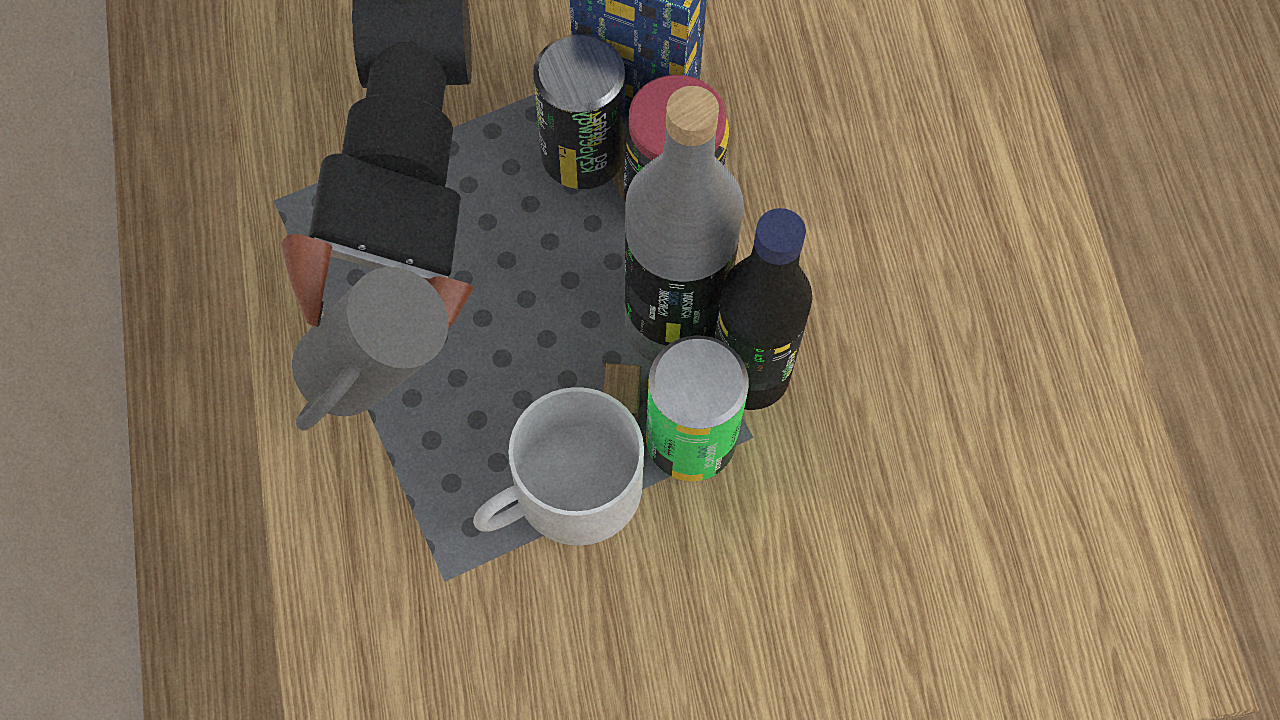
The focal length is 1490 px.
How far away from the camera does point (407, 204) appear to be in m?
1.017

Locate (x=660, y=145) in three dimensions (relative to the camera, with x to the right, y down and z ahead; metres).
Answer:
(0.014, -0.151, 1.052)

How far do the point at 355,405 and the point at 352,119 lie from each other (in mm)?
197

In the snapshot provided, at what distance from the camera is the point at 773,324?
968mm

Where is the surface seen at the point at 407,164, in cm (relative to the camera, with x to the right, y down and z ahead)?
(-15.8, -13.3, 101.3)

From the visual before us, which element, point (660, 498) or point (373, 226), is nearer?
point (373, 226)

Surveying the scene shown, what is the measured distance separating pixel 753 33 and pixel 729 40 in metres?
0.021

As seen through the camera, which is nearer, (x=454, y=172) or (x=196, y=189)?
(x=454, y=172)

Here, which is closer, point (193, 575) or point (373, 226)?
point (373, 226)

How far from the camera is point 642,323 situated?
1064mm

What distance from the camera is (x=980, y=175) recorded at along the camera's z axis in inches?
46.54

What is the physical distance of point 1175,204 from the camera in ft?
7.003

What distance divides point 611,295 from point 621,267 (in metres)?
0.025

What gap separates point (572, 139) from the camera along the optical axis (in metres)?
1.098

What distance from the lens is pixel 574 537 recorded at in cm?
104.4

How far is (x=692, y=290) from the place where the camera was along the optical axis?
0.991 metres

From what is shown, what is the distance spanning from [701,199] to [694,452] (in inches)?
7.55

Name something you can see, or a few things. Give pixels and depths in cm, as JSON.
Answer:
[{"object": "can", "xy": [580, 110], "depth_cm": 106.2}, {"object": "bottle", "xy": [767, 306], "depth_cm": 95.6}]
